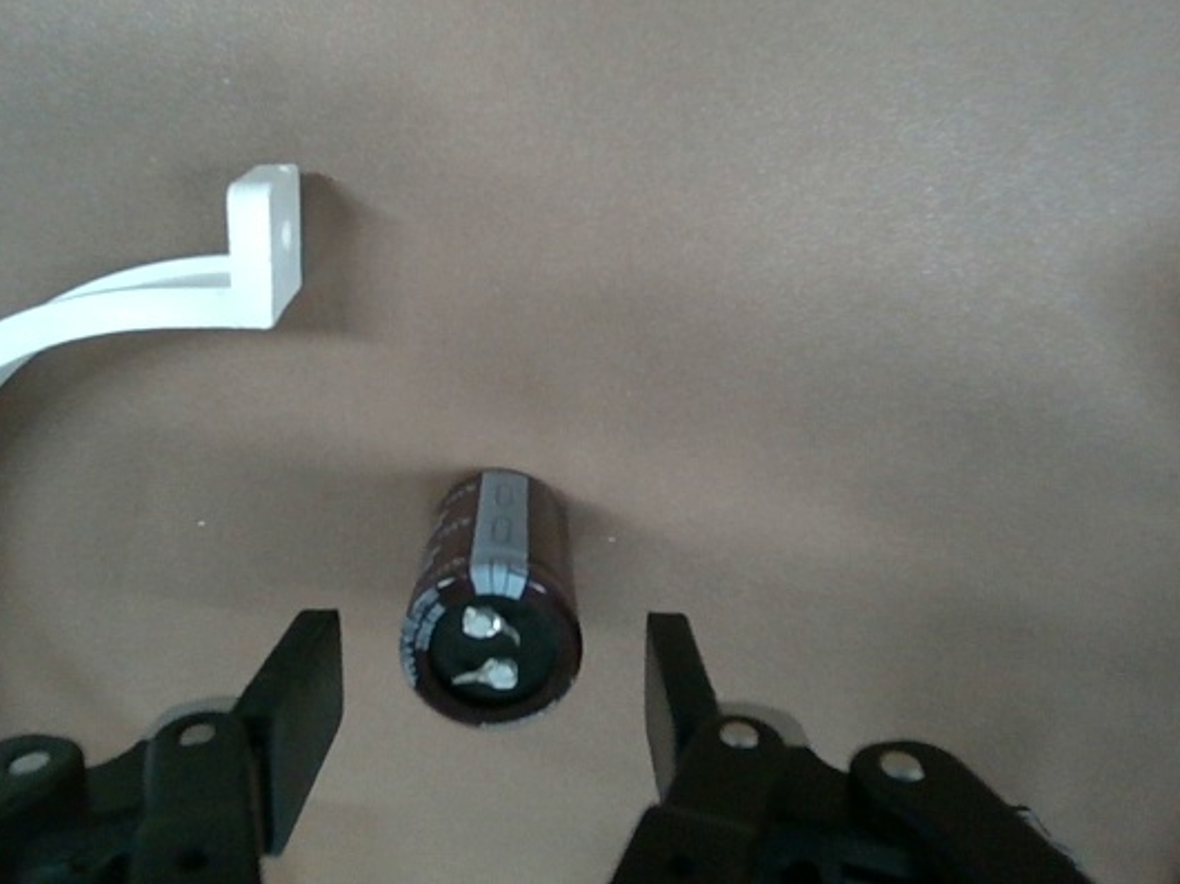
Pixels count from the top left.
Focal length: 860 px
Input: Not the length, the width: how wide is the capacitor at pixel column 490, row 640?
Output: 26 mm
Input: please estimate depth for the capacitor at pixel column 490, row 640
Output: 139 mm
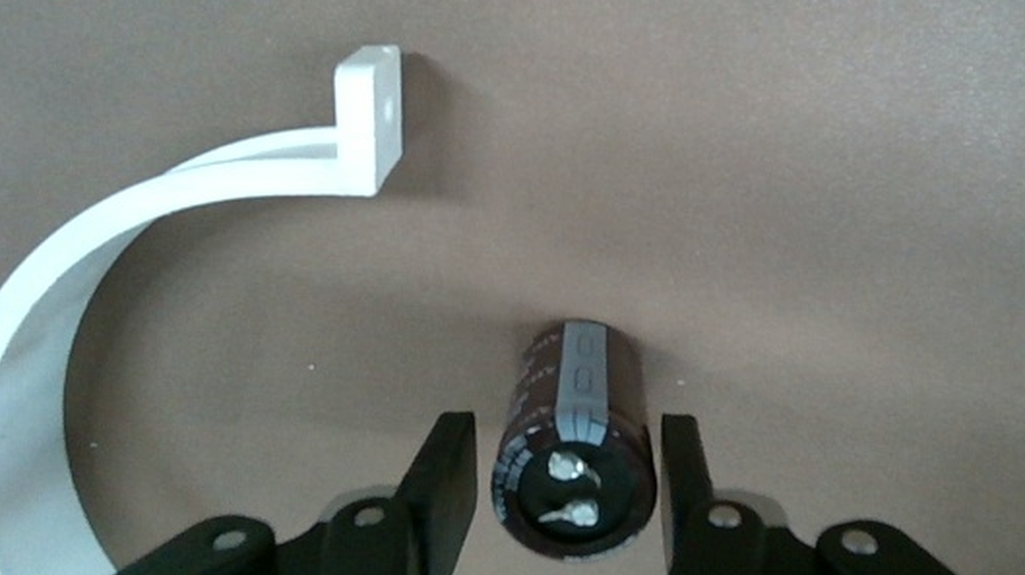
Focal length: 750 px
Input: please estimate depth for the capacitor at pixel column 574, row 483
Output: 128 mm
